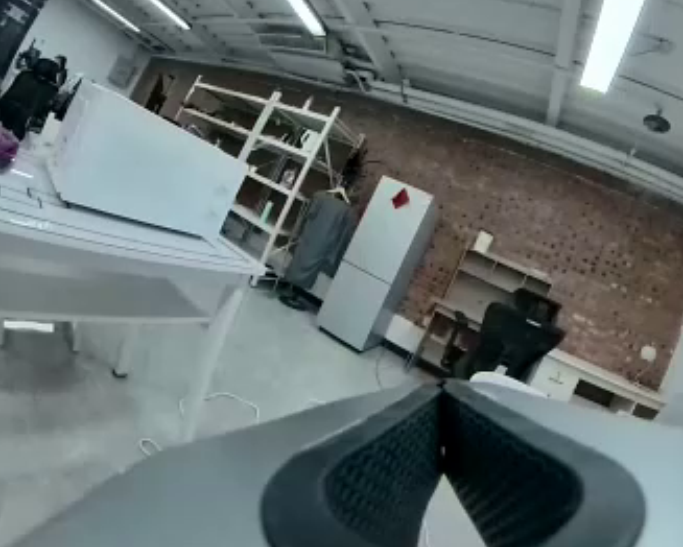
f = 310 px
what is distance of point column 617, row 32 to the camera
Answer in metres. I'd say 0.89m.
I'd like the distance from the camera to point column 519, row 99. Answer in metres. That's 2.47m.
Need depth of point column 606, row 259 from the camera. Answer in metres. Close to 2.18m.
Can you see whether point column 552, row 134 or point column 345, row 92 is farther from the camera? Point column 345, row 92 is farther.
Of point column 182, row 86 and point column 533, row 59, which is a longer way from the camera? The more distant is point column 182, row 86.
